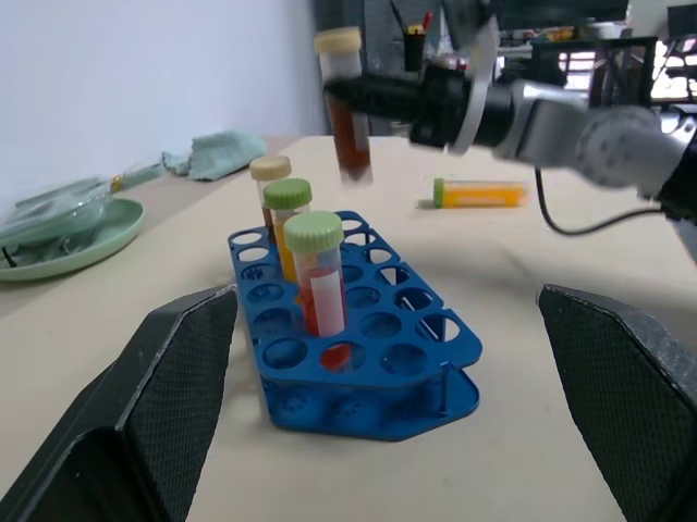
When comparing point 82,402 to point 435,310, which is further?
point 435,310

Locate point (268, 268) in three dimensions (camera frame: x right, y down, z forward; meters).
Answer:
(-0.066, 0.001, 0.361)

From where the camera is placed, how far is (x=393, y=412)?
0.26 m

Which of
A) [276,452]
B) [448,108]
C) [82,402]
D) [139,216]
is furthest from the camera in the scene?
[139,216]

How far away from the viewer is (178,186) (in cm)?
71.3

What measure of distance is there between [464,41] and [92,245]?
46.6cm

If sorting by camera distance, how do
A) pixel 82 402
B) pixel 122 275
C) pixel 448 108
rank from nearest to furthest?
pixel 82 402, pixel 448 108, pixel 122 275

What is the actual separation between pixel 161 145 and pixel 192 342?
824 mm

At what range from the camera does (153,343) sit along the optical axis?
69 mm

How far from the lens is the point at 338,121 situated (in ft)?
1.07

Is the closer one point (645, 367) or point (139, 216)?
point (645, 367)

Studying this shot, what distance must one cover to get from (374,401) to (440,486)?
0.213 feet

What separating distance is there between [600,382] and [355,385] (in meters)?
0.17

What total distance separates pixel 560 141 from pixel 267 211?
24.1 cm

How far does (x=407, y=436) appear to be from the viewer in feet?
0.82

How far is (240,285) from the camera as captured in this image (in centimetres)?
33.7

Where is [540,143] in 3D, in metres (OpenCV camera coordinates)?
(0.141, -0.091, 0.312)

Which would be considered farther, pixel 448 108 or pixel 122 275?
pixel 122 275

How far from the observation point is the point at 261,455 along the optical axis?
0.25 m

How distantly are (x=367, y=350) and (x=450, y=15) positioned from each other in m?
0.24

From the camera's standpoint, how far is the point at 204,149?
2.405 feet

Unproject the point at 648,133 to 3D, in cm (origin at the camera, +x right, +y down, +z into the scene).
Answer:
(20.5, -9.1, 28.7)

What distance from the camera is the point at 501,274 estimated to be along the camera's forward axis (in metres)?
0.39
